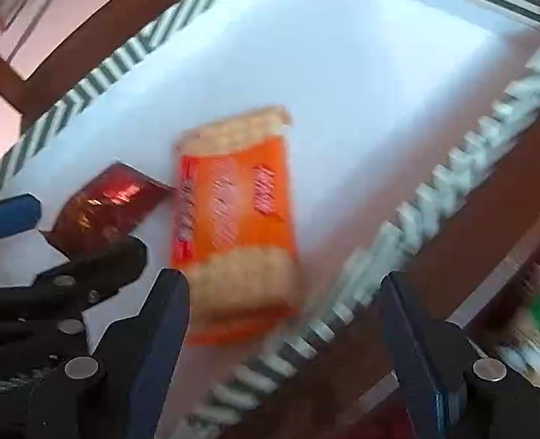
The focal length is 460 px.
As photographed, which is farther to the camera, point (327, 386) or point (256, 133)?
point (256, 133)

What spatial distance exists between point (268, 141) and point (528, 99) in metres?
0.125

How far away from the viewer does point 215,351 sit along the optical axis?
195 millimetres

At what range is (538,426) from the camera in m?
0.059

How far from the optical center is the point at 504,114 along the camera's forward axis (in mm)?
166

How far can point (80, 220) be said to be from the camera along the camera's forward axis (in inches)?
8.79

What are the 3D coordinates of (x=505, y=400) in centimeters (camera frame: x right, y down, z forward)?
(3.9, 3.2, 6.6)

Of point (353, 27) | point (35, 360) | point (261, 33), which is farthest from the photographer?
point (261, 33)

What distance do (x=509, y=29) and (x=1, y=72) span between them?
1.310 ft

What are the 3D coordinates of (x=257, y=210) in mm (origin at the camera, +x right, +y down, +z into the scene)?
(-5, -4, 200)

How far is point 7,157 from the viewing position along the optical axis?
0.273 metres

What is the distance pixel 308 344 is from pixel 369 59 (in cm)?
16.5

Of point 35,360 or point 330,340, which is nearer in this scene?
point 35,360

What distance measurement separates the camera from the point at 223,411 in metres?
0.162

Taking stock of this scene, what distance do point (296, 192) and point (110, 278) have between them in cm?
10.3

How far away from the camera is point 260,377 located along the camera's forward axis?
162 millimetres

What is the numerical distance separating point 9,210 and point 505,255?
23.2cm

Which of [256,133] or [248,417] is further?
[256,133]

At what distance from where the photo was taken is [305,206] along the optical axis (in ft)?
0.716

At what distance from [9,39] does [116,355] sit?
1.851 m

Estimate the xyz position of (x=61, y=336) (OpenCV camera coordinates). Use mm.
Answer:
(-57, 33, 115)

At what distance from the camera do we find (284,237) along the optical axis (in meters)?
0.192

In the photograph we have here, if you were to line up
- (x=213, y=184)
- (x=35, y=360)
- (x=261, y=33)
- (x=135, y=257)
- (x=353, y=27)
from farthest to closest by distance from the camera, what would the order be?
1. (x=261, y=33)
2. (x=353, y=27)
3. (x=213, y=184)
4. (x=135, y=257)
5. (x=35, y=360)
